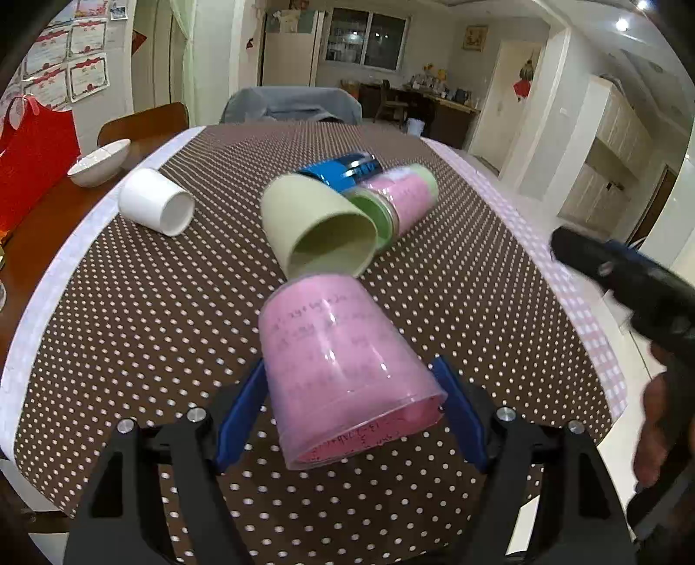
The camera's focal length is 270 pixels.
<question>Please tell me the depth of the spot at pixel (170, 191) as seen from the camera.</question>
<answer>about 22.1 centimetres</answer>
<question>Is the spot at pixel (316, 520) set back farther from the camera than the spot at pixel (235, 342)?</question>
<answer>no</answer>
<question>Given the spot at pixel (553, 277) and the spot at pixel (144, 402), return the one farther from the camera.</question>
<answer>the spot at pixel (553, 277)</answer>
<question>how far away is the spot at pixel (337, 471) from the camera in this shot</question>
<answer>about 13.3 centimetres</answer>
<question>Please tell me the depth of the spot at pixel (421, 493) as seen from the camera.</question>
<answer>about 12.6 centimetres</answer>
